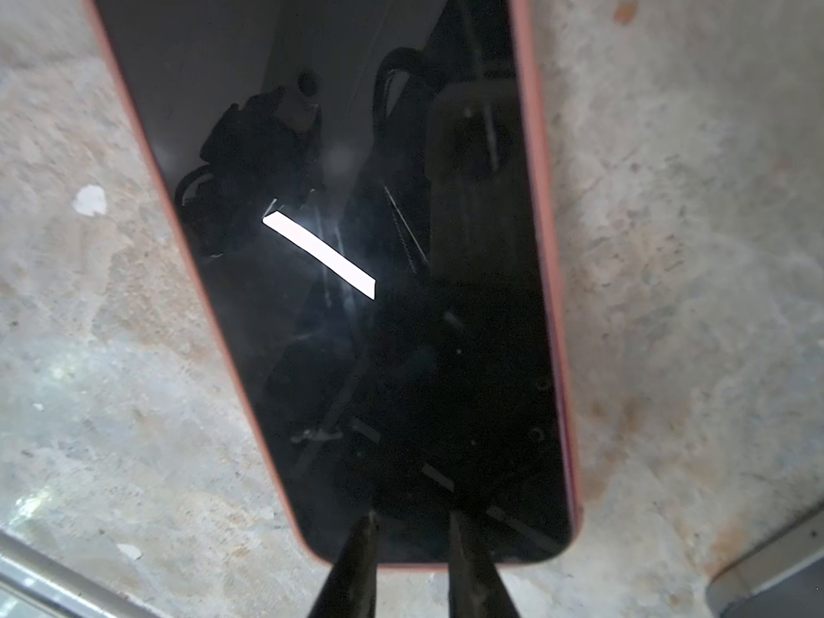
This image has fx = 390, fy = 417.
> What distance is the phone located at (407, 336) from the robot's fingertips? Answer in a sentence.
Measured from the fingertips, the phone located at (407, 336) is 5 centimetres away.
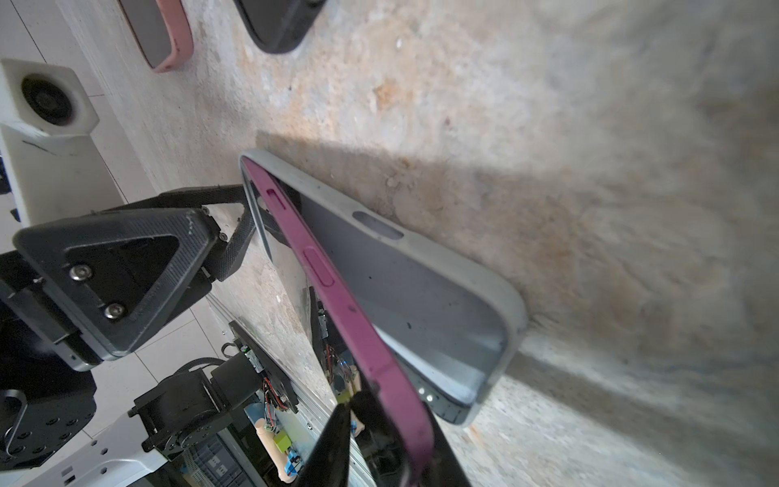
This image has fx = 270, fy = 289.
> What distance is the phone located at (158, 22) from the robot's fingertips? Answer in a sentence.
Measured from the fingertips, the phone located at (158, 22) is 20 centimetres away.
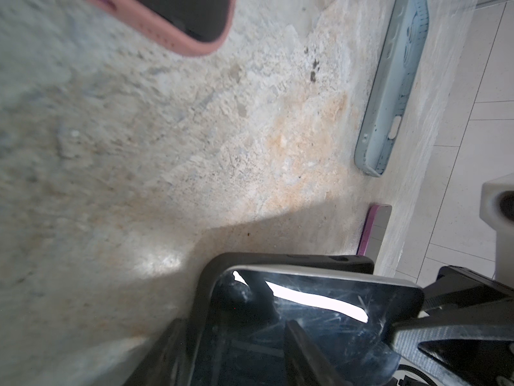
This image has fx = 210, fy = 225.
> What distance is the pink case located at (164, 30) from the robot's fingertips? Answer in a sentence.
Measured from the fingertips, the pink case located at (164, 30) is 10 centimetres away.
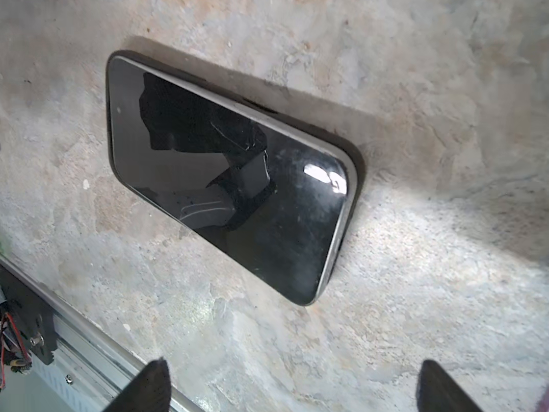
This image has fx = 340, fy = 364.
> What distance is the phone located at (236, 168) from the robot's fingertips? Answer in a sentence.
Measured from the fingertips, the phone located at (236, 168) is 9 centimetres away.
